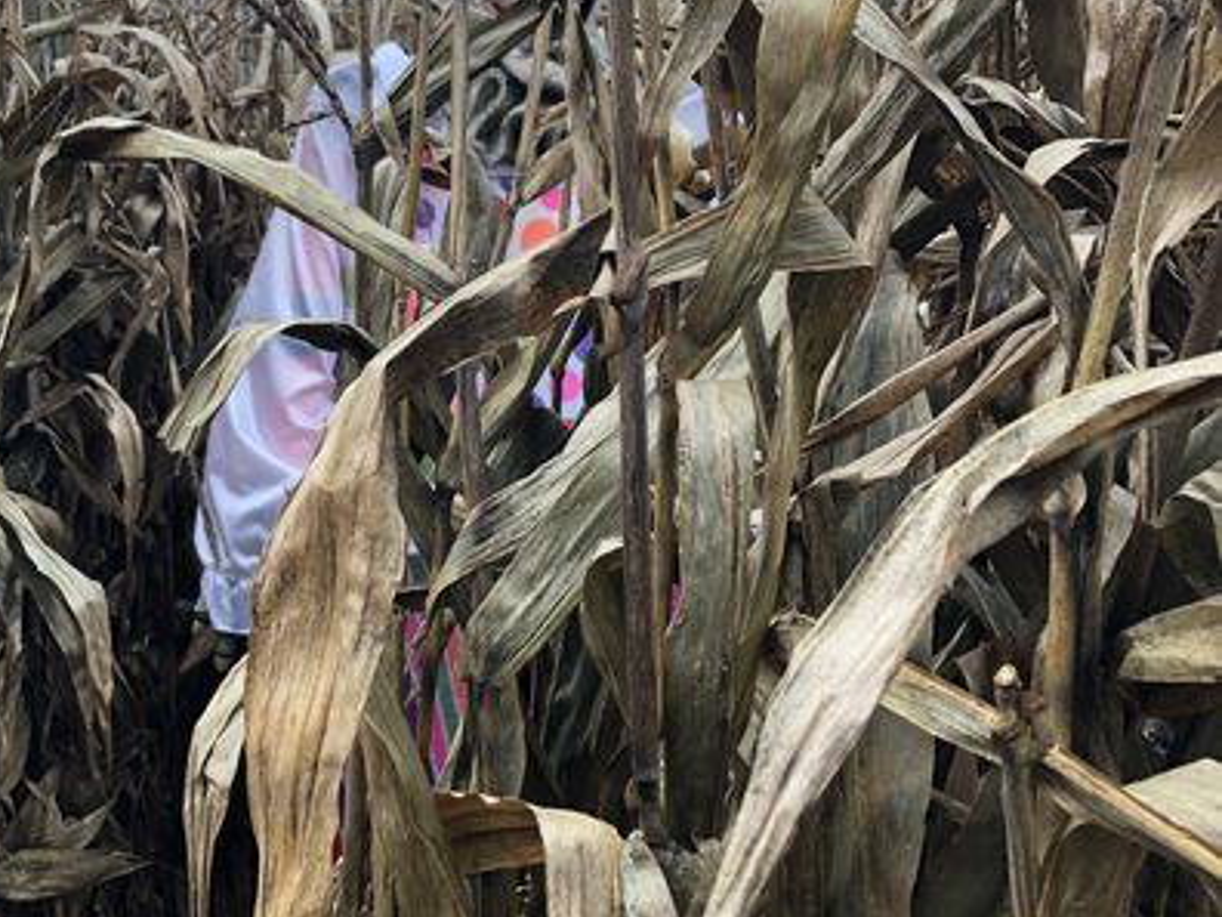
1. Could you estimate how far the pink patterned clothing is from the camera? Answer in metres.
3.24 m.
